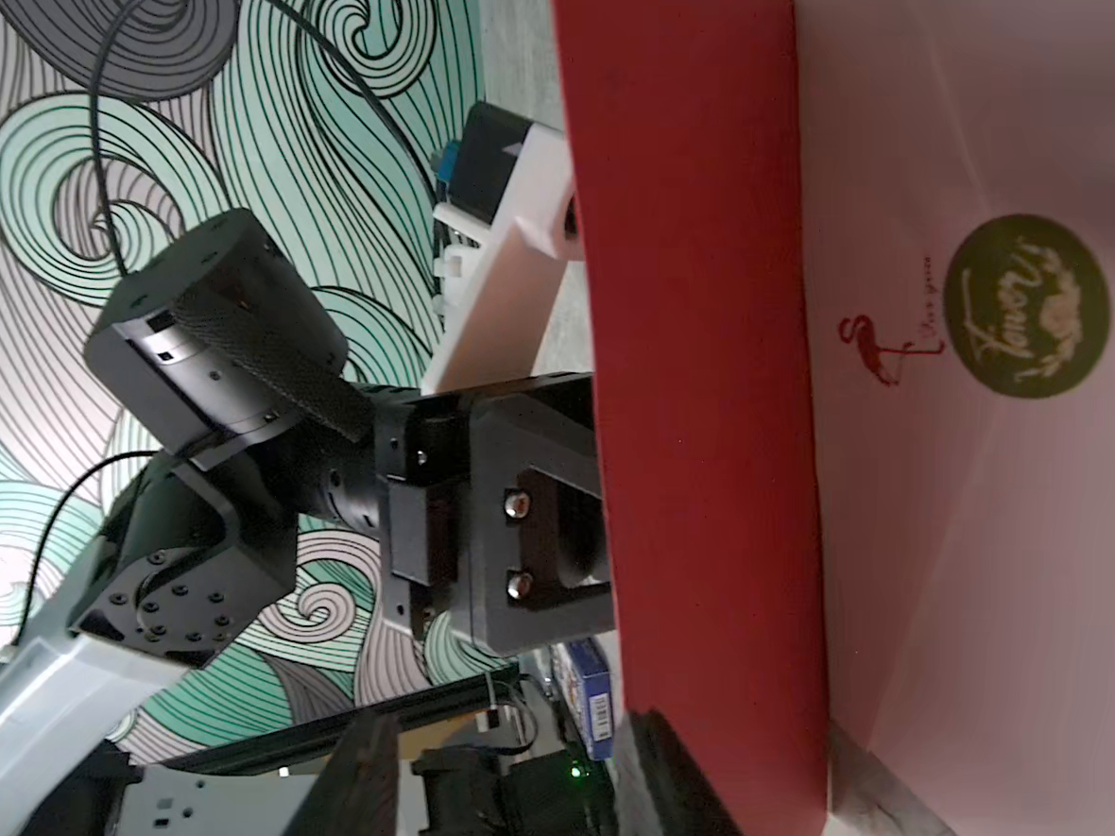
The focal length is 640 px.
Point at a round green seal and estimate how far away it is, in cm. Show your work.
Location: (1021, 282)
Endpoints: (943, 306), (1108, 306)
Span in pixels = 1108 - 943 = 165 px
True span ≈ 2.6 cm
Depth = focal length * true span / span in pixels = 640 * 2.6 / 165 = 10.1 cm
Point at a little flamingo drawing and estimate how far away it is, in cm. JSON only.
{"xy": [858, 330], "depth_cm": 14.7}
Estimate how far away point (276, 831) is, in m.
0.424
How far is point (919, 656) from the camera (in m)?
0.145
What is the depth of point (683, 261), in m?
0.122
